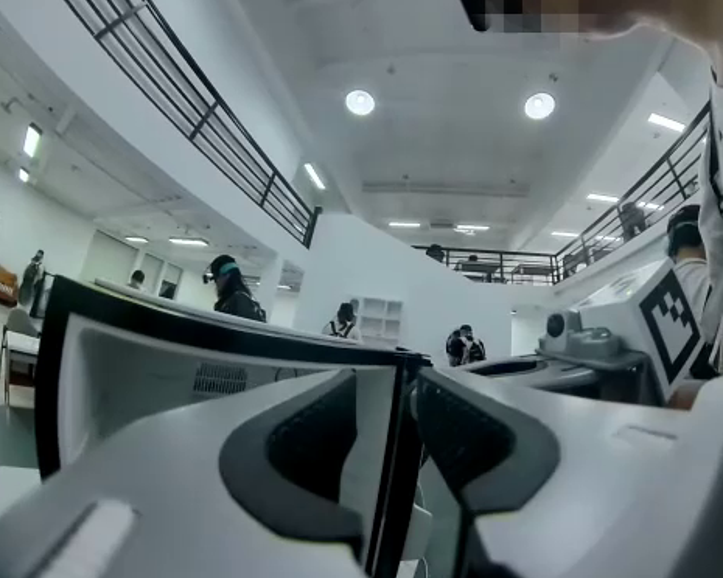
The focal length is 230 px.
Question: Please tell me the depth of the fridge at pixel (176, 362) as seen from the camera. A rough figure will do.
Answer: 33 centimeters or so.

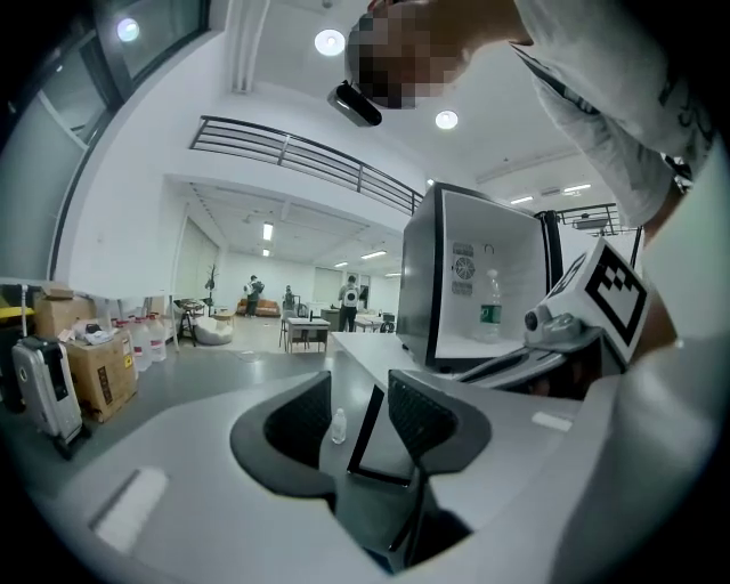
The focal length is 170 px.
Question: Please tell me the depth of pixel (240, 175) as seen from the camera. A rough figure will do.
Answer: 191 centimeters or so.

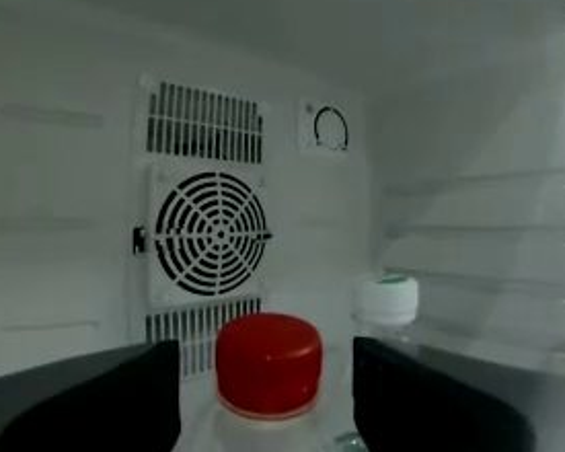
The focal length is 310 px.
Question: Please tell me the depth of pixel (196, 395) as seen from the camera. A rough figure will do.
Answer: 20 centimeters or so.

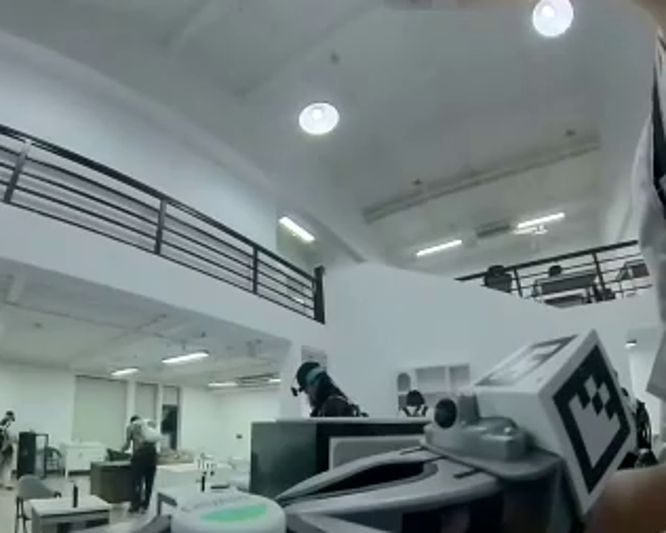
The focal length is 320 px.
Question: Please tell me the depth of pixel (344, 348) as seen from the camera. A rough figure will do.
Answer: 488 centimeters or so.

